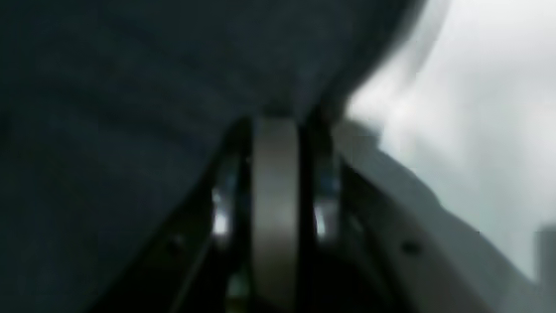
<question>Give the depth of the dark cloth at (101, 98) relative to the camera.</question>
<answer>15.4 cm.</answer>
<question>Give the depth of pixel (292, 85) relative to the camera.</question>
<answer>13.3 cm.</answer>
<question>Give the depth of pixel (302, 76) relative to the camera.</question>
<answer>13.2 cm.</answer>
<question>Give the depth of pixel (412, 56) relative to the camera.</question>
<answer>13.0 cm.</answer>
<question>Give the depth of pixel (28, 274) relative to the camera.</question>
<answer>17.3 cm.</answer>
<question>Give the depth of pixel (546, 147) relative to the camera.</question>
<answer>12.2 cm.</answer>
